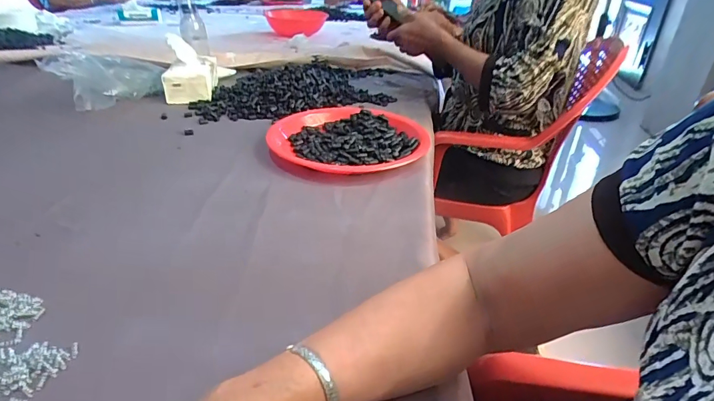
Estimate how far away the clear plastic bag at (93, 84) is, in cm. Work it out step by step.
Endpoints: (36, 64), (161, 79)
Actual size: about 24.3 cm
Apparent size = sqrt((161 - 36)^2 + (79 - 64)^2) = 126 px
Focal length: about 430 px
Distance from the camera = focal length * actual size / apparent size = 430 * 24.3 / 126 = 82.9 cm
